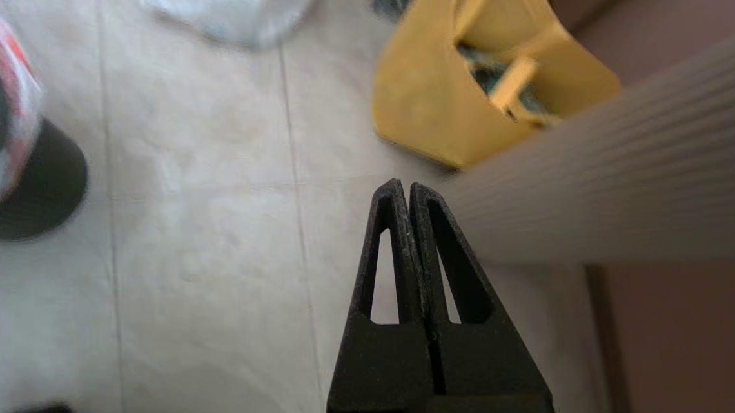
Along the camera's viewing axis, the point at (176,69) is 73.2 centimetres out.
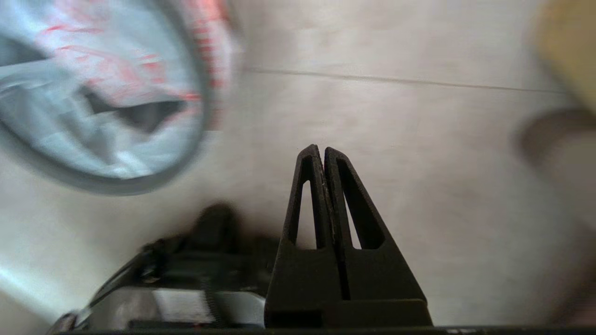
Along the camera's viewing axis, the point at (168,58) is 28.5 centimetres out.
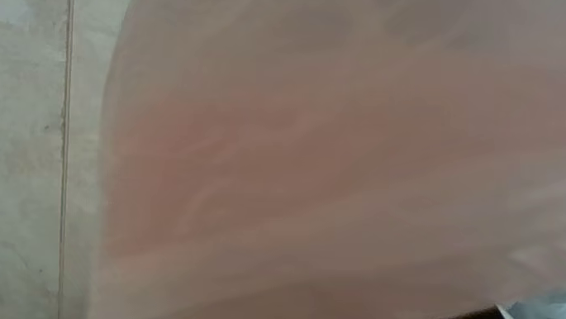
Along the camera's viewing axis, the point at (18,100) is 38.9 centimetres out.
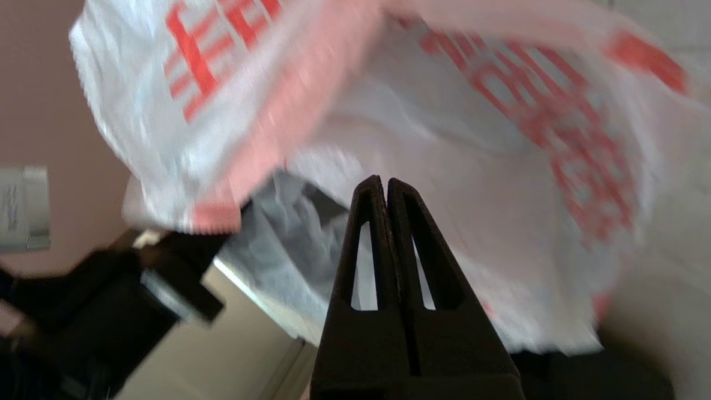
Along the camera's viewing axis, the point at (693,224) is 41.2 centimetres out.
